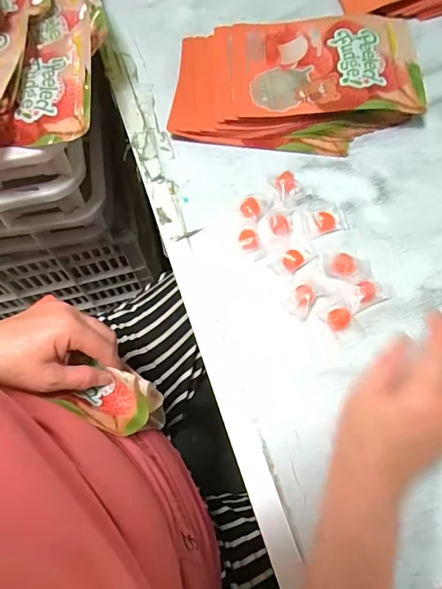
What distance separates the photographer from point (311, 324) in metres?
0.41

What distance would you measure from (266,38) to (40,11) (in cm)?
29.0

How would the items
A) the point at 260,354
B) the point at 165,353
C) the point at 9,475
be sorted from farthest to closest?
the point at 165,353 → the point at 260,354 → the point at 9,475

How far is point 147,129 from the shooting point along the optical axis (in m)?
0.51

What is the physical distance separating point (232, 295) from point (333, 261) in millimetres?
110

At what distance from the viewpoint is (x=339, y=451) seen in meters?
0.31

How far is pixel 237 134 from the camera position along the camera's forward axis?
494mm

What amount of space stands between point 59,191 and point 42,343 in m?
0.25

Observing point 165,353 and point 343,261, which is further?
point 165,353

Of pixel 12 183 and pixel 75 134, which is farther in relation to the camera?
pixel 12 183

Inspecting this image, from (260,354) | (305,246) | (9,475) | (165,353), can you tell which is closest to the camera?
(9,475)

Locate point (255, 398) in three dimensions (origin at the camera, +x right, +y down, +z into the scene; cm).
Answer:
(3.3, 10.0, 39.4)

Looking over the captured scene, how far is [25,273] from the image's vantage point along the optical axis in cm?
77.6

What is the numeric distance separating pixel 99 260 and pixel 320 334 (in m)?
0.51

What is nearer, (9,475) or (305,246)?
(9,475)

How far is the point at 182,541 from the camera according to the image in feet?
1.10

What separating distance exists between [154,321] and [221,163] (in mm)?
212

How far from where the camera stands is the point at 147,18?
22.47 inches

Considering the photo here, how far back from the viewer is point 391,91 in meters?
0.47

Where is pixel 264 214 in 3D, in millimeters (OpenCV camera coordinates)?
(48, -89, 457)

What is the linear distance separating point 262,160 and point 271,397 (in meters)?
0.27

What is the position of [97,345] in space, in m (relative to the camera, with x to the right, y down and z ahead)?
(-0.113, 0.047, 0.377)

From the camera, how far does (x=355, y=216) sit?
457 millimetres
